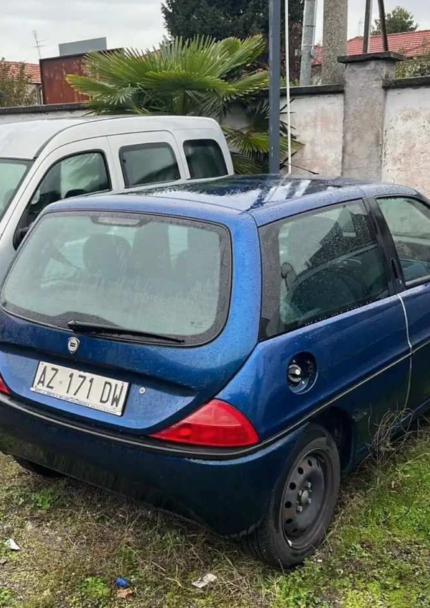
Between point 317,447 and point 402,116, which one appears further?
point 402,116

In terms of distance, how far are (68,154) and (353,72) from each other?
13.7 feet

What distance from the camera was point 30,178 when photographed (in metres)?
4.87

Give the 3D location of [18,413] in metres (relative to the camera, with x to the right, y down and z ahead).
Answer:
(-0.88, 0.49, 2.92)

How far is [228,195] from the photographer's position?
10.2ft

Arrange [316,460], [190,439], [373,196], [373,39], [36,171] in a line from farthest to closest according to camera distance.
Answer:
[373,39] > [36,171] > [373,196] > [316,460] > [190,439]

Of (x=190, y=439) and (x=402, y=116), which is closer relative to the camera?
(x=190, y=439)

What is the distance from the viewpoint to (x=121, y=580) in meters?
2.79

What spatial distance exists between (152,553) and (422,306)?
1.93 m

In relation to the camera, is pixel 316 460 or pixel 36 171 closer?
pixel 316 460

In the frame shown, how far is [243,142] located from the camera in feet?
27.6

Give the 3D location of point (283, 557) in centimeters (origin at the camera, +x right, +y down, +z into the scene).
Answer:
(29, 108, 278)

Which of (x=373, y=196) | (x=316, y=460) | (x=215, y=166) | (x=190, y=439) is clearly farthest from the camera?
(x=215, y=166)

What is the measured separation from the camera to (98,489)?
346 centimetres

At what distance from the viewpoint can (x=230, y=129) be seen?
28.3ft

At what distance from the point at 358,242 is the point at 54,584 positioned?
213 centimetres

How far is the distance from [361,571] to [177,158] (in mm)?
4181

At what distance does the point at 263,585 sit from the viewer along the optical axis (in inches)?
109

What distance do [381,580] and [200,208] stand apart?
5.83 feet

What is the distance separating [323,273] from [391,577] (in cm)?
136

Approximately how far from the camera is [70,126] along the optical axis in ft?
17.2

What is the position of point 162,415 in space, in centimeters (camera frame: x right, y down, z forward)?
(-20, 43, 252)

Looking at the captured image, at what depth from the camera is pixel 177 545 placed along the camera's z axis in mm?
2994
